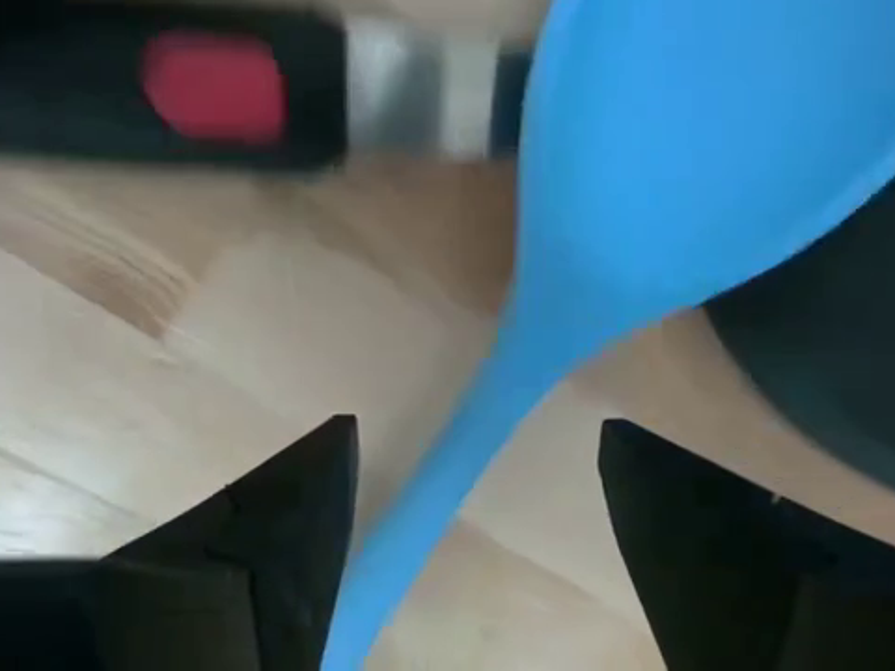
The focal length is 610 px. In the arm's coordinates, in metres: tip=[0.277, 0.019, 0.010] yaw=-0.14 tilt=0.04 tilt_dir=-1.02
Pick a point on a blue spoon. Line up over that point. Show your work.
Blue spoon: pixel (646, 205)
Going straight down, the gripper lands at: (480, 423)
Gap right in the image ≈ 0.024 m
Gap up in the image ≈ 0.042 m
Image right, in the arm's axes = (cos(yaw), sin(yaw)) = (cos(-0.14), sin(-0.14)) = (0.990, -0.140)
Image up, in the arm's axes = (-sin(yaw), cos(yaw)) = (0.140, 0.990)
Move = gap right × image right + gap up × image up = 0.024 × (0.990, -0.140) + 0.042 × (0.140, 0.990) = (0.030, 0.038) m
Target = tip + move = (0.277, 0.019) + (0.030, 0.038) = (0.307, 0.057) m
Length of the move = √(0.030² + 0.038²) = 0.048 m
Lined up to begin with (within 0.02 m)? 0.048 ≥ 0.02, so no
